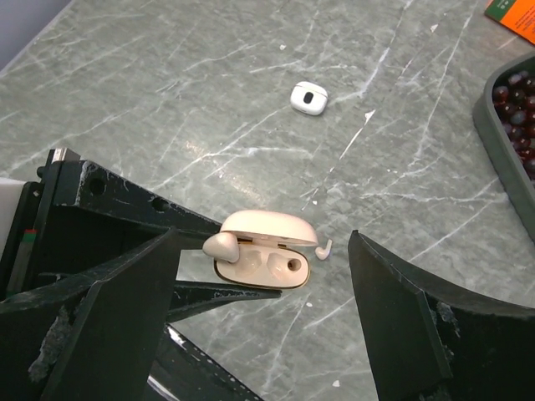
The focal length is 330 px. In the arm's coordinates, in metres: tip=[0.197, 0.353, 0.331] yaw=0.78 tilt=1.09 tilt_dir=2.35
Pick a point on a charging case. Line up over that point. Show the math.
Charging case: at (266, 263)
Going straight down, the gripper lands at: (265, 244)
Error right in the image: about 0.000 m
Error up in the image: about -0.010 m
Image right, in the arm's axes = (cos(yaw), sin(yaw)) = (cos(0.78), sin(0.78)) = (0.711, 0.703)
Image up, in the arm's axes = (-sin(yaw), cos(yaw)) = (-0.703, 0.711)
Move = error right * image right + error up * image up = 0.000 * (0.711, 0.703) + (-0.010) * (-0.703, 0.711) = (0.007, -0.007) m
Target = tip + move = (0.197, 0.353) + (0.007, -0.007) = (0.204, 0.346) m
Distance to move = sqrt(0.007^2 + (-0.007)^2) = 0.010 m
Lined up before the move (within 0.02 m)? 0.010 < 0.02, so yes
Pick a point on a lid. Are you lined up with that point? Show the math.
Lid: at (285, 229)
Going straight down, the gripper lands at: (265, 244)
Error right in the image: about 0.011 m
Error up in the image: about 0.007 m
Image right, in the arm's axes = (cos(yaw), sin(yaw)) = (cos(0.78), sin(0.78)) = (0.711, 0.703)
Image up, in the arm's axes = (-sin(yaw), cos(yaw)) = (-0.703, 0.711)
Move = error right * image right + error up * image up = 0.011 * (0.711, 0.703) + 0.007 * (-0.703, 0.711) = (0.003, 0.013) m
Target = tip + move = (0.197, 0.353) + (0.003, 0.013) = (0.200, 0.366) m
Distance to move = sqrt(0.003^2 + 0.013^2) = 0.013 m
Lined up (within 0.02 m)? 0.013 < 0.02, so yes
